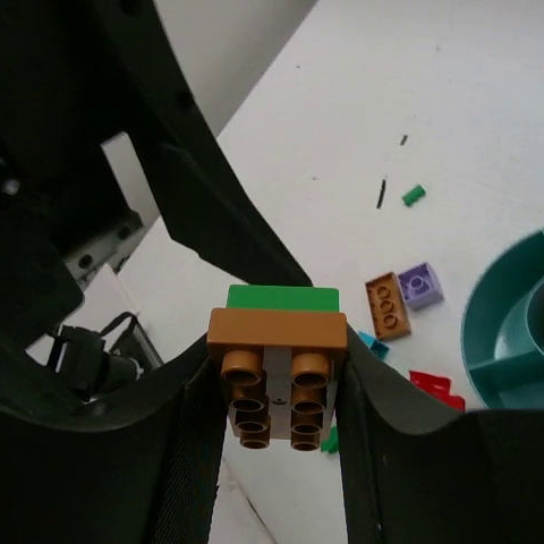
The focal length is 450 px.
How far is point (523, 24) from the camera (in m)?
0.49
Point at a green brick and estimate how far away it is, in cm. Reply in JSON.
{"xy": [258, 297], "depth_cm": 12.5}
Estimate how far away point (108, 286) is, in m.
0.79
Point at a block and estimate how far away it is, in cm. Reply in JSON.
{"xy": [389, 316], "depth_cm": 42.6}
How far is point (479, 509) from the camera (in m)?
0.04
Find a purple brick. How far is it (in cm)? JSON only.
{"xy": [422, 291], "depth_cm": 41.0}
